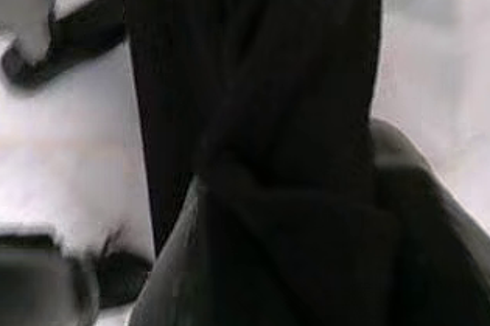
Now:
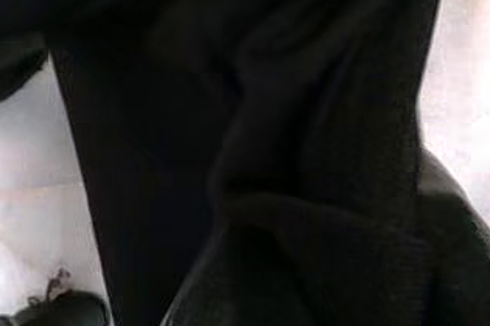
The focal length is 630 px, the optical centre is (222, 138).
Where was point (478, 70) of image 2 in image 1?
out of view
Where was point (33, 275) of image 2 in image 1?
[96, 226]
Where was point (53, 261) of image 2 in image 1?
[114, 216]
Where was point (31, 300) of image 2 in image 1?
[89, 252]
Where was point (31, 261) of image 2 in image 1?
[96, 212]
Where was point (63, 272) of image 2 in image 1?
[122, 229]
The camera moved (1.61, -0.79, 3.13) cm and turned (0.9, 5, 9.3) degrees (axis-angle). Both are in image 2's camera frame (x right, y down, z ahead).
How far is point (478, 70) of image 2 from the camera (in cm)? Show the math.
Match in image 1: out of view, so can't triangulate
Depth ≈ 77.3 cm
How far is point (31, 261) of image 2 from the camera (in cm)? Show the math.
Match in image 1: (96, 212)
Lens distortion: small
Without the rotation = (96, 212) rotated by (-0.9, -5, -9.3) degrees = (52, 248)
Parallax in x = 52 - 31 = 21 px
Pixels from centre = 52 - 222 = -170 px
Depth = (focal length · move right - pixels from centre · move ahead) / parallax = (630 · 1.61 - (-170) · 3.13) / 21 = (1014.3 - (-532.1)) / 21 = 1546.4 / 21 = 73.6 cm
